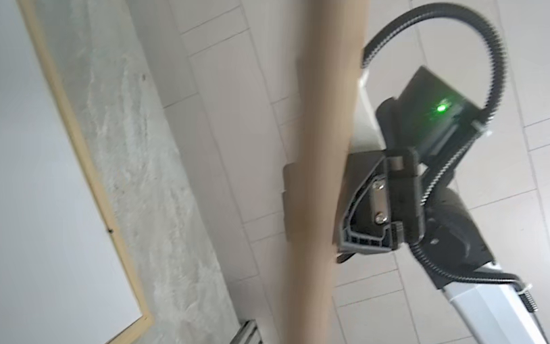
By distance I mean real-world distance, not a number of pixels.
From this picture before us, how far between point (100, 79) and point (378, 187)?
1.500ft

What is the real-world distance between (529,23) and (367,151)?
57.9 centimetres

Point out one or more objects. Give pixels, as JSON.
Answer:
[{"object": "brown board", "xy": [323, 161]}]

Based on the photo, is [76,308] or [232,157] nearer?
[76,308]

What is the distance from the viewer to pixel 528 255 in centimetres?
77.5

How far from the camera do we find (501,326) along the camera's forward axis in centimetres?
41.5

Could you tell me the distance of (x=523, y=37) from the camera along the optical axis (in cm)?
75.0

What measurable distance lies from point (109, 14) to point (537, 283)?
0.825 m

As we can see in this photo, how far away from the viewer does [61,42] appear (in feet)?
1.919

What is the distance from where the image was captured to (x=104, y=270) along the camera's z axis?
0.507m

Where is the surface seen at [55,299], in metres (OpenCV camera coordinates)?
(-0.210, 0.117, 0.426)

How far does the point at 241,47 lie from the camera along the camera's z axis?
2.758ft

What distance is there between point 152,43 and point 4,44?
0.394 meters

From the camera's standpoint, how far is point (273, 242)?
859mm

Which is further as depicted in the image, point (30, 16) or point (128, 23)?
point (128, 23)

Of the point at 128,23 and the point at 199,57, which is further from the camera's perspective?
the point at 199,57

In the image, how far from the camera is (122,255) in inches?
21.51

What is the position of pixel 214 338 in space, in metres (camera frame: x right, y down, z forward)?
(-0.097, 0.252, 0.696)
